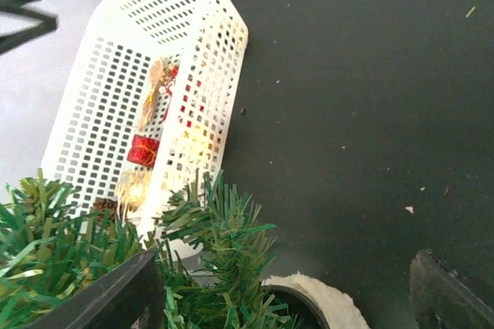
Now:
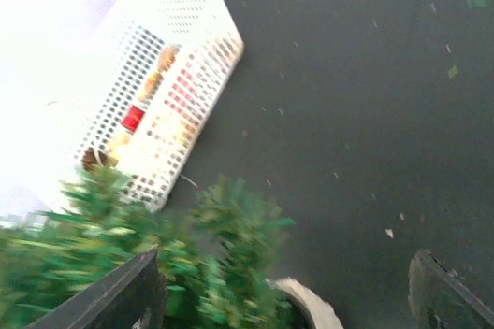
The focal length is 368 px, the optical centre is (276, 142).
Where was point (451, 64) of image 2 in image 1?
[468, 3]
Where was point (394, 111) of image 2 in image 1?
[403, 68]
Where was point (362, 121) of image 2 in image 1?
[368, 84]
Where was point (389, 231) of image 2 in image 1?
[410, 208]
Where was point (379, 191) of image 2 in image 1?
[393, 162]
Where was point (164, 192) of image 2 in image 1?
hidden
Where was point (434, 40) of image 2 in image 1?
out of view
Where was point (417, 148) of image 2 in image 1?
[434, 107]
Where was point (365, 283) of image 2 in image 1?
[386, 268]
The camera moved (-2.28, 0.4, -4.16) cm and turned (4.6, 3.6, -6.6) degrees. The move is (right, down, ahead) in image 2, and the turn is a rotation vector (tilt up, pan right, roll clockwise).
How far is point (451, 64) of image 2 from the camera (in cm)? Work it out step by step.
Match in image 1: (468, 3)
Lens distortion: small
Without the rotation = (468, 3) rotated by (-4.6, -3.6, 6.6) degrees = (448, 60)
Disparity in y = 60 − 64 = -4 px, too small to triangulate
Depth ≈ 35.1 cm
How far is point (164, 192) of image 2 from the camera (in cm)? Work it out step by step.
Match in image 1: hidden, so can't triangulate
Depth ≈ 47.8 cm
